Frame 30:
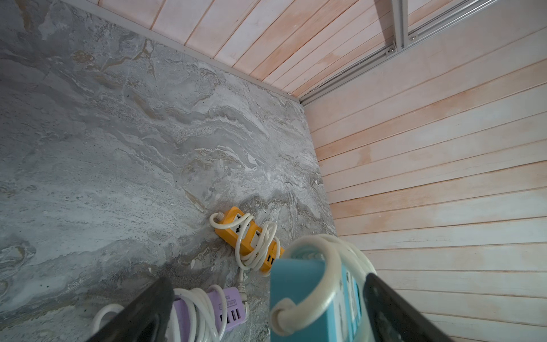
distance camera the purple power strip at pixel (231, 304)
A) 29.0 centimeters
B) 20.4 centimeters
A)
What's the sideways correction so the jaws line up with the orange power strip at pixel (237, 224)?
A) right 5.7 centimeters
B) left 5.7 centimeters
B)
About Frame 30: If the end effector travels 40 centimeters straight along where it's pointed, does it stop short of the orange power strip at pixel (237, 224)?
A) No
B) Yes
A)
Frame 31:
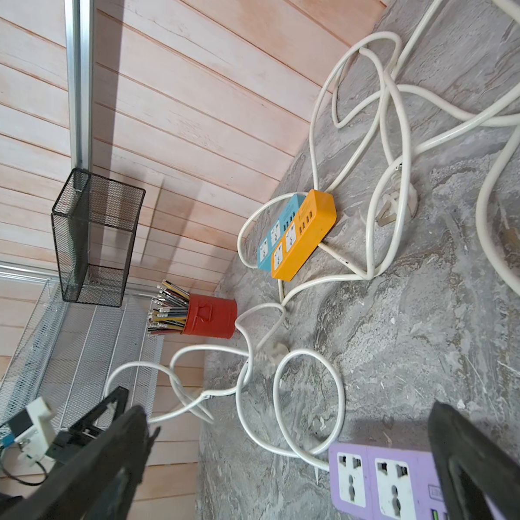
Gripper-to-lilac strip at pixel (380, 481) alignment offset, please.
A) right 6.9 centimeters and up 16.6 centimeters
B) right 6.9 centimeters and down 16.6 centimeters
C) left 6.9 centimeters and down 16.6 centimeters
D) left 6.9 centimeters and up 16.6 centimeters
B)
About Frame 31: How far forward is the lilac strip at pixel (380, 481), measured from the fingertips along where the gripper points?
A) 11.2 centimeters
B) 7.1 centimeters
B)
